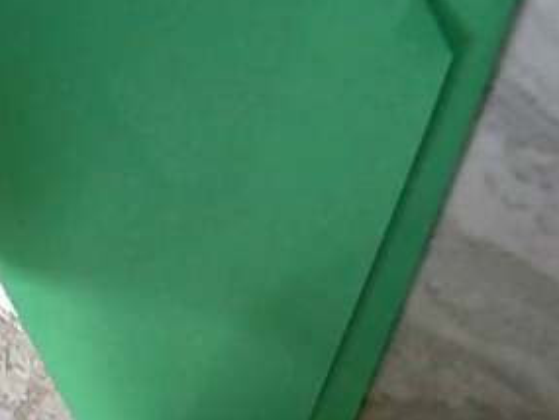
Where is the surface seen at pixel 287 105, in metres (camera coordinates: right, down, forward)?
(0.000, -0.009, 0.069)

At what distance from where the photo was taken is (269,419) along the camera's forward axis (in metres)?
0.080

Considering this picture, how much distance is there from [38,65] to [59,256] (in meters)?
0.022

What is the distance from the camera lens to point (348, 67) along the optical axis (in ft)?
0.216

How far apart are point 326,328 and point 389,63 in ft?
0.083

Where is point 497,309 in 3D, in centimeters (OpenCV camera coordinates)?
(1.8, 0.8, 6.7)

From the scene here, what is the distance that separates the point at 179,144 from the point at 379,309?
25 millimetres

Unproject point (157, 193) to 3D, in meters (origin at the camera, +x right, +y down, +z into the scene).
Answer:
(-0.013, -0.002, 0.078)

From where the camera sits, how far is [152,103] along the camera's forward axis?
0.248 ft

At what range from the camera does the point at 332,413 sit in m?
0.077

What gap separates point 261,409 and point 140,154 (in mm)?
29

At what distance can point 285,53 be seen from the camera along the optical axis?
0.068 meters

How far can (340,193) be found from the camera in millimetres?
69

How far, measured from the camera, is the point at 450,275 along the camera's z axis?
69mm

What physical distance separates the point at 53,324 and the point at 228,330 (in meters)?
0.026

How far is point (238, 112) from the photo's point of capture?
0.234 feet

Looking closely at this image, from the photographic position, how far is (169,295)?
0.082 m
